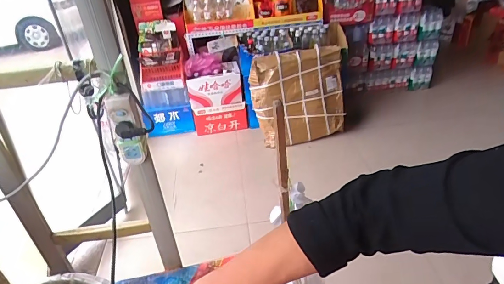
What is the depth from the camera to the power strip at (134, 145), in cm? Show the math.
Edges: (117, 94), (138, 164)
Physical size across the view ~ 16.0 cm
Size in pixels = sqrt((138 - 117)**2 + (164 - 94)**2) = 73 px
Focal length ~ 350 px
Depth = focal length * physical size / size in pixels = 350 * 16.0 / 73 = 76.7 cm
